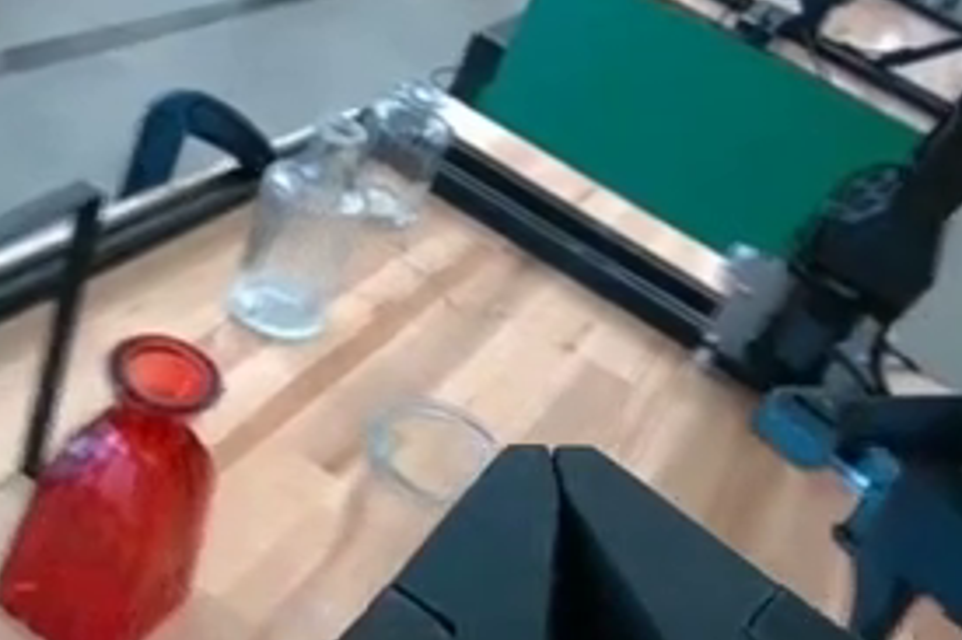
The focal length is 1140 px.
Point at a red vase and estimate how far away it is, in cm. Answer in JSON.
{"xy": [96, 571], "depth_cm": 37.7}
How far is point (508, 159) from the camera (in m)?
0.963
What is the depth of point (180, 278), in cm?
67.3
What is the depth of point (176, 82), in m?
2.838
